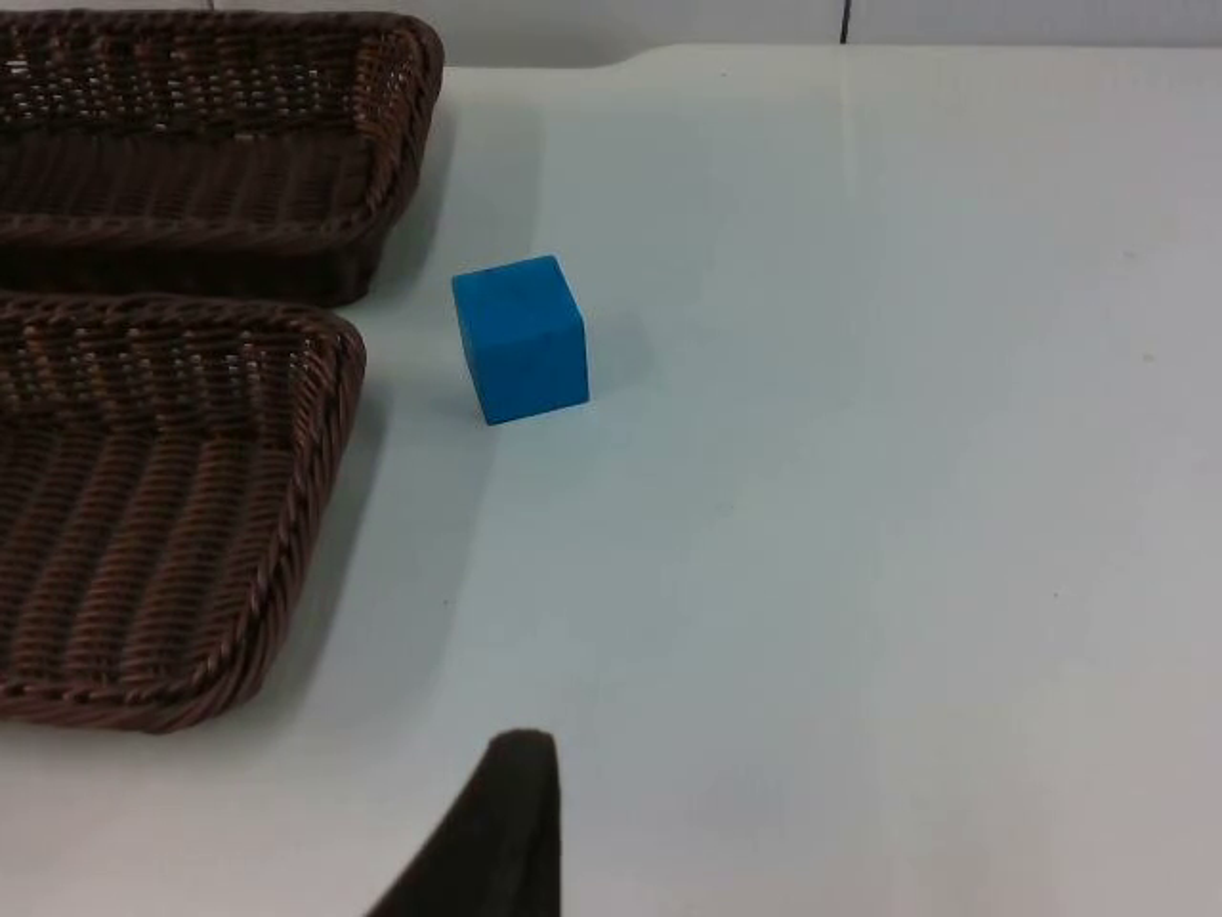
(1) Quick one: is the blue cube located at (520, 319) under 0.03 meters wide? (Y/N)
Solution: N.
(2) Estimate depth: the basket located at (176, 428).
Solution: 0.510 meters.
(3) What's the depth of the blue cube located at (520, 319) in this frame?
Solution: 0.496 meters.
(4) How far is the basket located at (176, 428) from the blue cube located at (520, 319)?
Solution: 0.158 meters.
